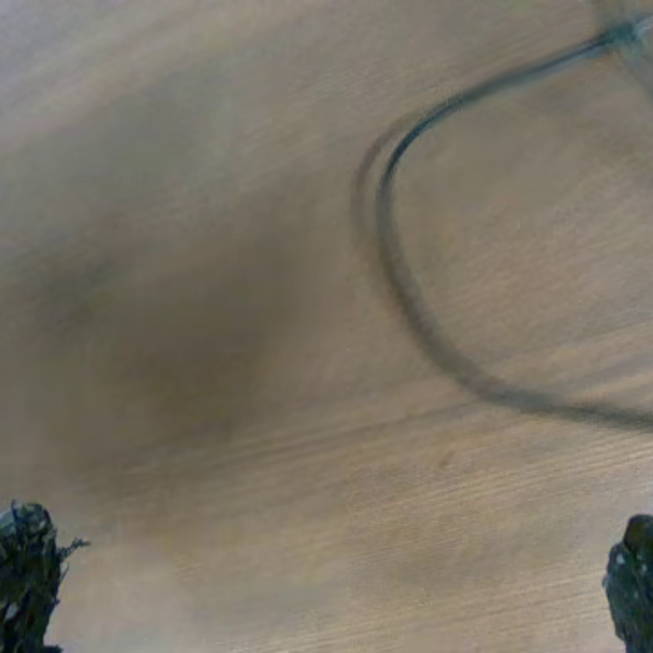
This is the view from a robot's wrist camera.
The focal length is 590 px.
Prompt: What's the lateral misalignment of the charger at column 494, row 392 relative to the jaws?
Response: right 2.8 in

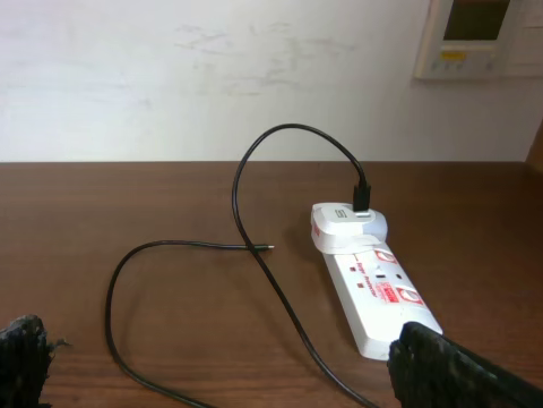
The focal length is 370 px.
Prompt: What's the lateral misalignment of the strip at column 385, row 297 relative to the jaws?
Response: right 5.4 in

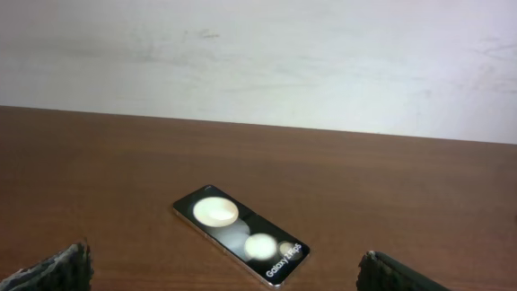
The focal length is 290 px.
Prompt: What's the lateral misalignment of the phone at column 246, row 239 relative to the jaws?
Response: right 0.7 in

